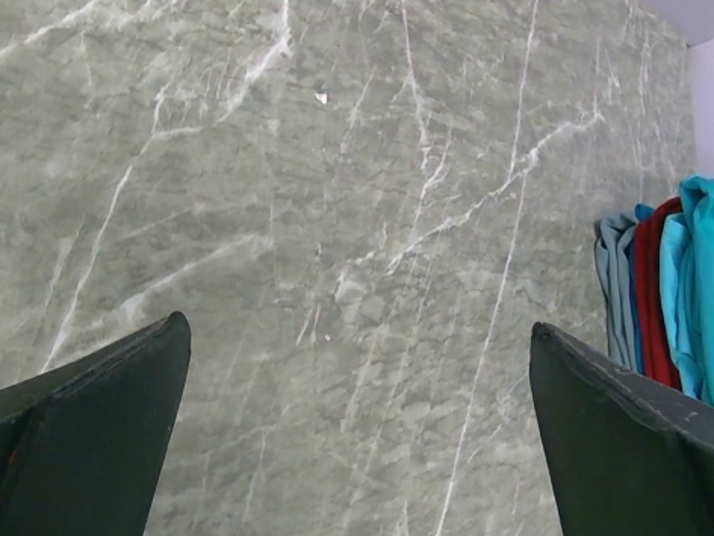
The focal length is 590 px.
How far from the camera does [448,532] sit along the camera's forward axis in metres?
0.419

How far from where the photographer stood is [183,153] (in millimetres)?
333

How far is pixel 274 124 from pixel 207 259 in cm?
9.8

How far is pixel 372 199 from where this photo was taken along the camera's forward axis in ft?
1.356

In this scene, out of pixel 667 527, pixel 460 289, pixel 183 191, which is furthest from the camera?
pixel 460 289

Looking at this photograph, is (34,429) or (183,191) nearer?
(34,429)

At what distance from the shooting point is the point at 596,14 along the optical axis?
649mm

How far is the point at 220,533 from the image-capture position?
1.049 ft

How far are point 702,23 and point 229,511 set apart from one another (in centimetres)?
84.2

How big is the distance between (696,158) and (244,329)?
2.296ft

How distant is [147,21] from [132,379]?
274 millimetres

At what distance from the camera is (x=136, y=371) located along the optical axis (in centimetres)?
12.0

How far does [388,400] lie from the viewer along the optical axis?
0.400m

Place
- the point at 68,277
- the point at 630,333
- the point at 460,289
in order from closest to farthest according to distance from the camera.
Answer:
the point at 68,277 → the point at 460,289 → the point at 630,333

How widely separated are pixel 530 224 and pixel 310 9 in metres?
0.261

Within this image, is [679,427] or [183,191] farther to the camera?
[183,191]

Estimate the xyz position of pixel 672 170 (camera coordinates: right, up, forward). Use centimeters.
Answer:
(39.4, 12.2, 71.9)

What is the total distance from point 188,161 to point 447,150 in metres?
0.214

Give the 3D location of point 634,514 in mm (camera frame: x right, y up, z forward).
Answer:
(41, -37, 86)

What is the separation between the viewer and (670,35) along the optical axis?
768mm

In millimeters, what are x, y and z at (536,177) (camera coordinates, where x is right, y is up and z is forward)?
(165, 83, 536)

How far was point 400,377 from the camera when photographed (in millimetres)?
409

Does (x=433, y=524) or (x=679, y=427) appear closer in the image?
(x=679, y=427)
